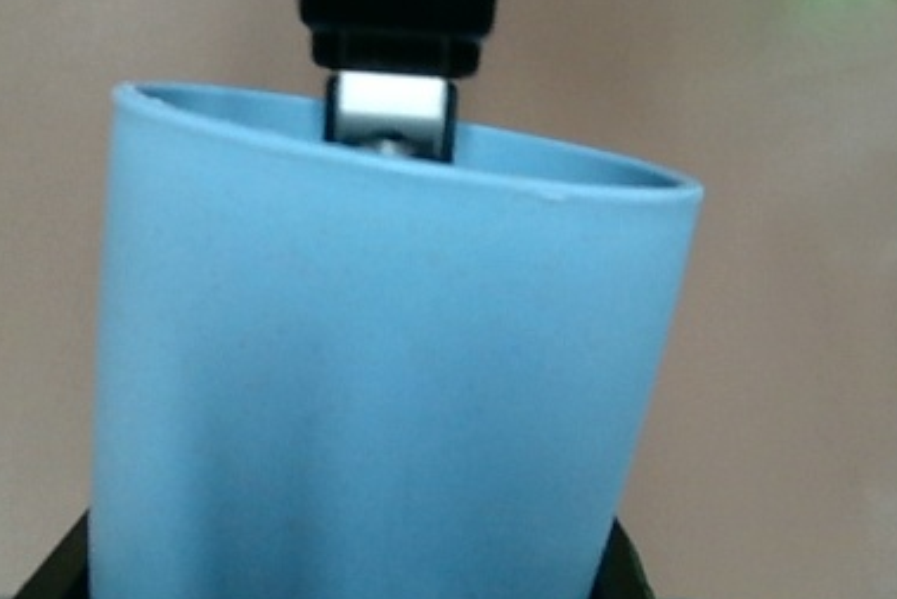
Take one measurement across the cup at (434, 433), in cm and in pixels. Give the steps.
Real size ~ 6.0 cm
Opposite edges: (98, 409), (632, 448)
Size in the image = sqrt((632 - 98)**2 + (448 - 409)**2) = 535 px
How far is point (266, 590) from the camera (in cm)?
9.4
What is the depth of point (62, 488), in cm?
45.8
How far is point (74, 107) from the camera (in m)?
0.548
